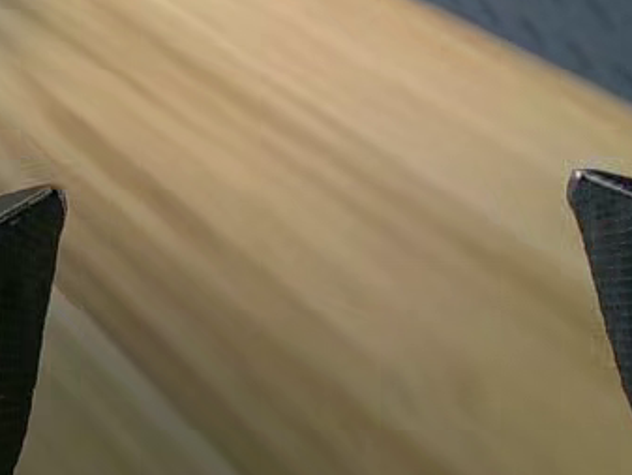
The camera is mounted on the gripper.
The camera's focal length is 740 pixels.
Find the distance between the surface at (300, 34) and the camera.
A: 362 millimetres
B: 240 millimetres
A
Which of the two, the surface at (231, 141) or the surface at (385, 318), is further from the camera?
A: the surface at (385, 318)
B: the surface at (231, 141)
B
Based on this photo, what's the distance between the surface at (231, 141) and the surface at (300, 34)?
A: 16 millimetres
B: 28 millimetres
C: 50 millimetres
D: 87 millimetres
D
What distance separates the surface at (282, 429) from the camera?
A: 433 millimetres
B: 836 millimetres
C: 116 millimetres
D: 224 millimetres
D
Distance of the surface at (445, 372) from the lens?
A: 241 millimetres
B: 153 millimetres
A
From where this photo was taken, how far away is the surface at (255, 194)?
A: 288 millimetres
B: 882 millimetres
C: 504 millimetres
A
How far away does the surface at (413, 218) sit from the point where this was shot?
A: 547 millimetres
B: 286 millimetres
B
